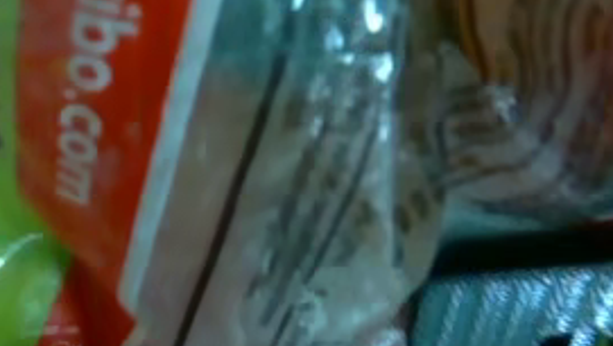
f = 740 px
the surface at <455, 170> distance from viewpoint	0.09 m
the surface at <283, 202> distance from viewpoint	0.08 m
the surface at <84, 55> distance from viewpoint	0.07 m
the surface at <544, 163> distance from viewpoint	0.09 m
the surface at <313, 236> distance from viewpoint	0.08 m
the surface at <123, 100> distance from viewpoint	0.07 m
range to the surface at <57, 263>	0.07 m
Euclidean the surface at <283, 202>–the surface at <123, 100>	0.02 m
